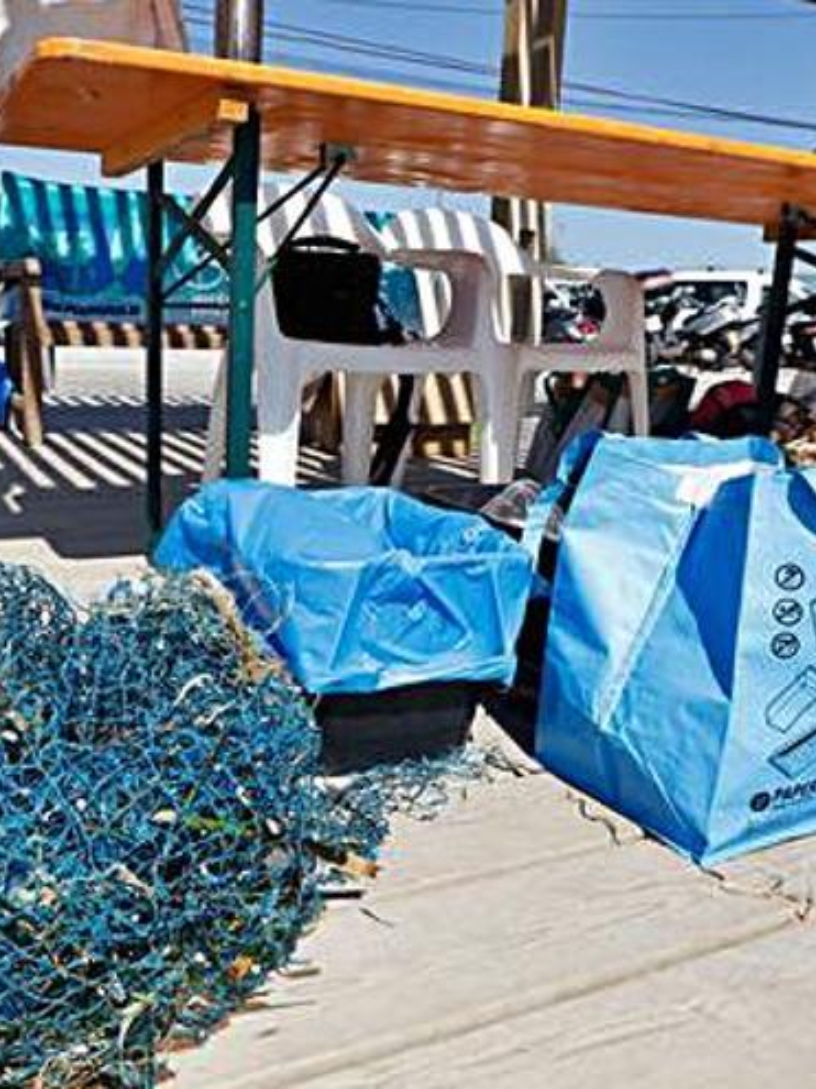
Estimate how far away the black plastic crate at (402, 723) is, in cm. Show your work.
Edge pixels: (314, 708), (490, 687)
Real size ≈ 27.9 cm
Size in pixels = √((490 - 314)² + (708 - 687)²) = 177 px
Focal length ≈ 1070 px
Depth = focal length × real size / size in pixels = 1070 × 27.9 / 177 = 168.7 cm
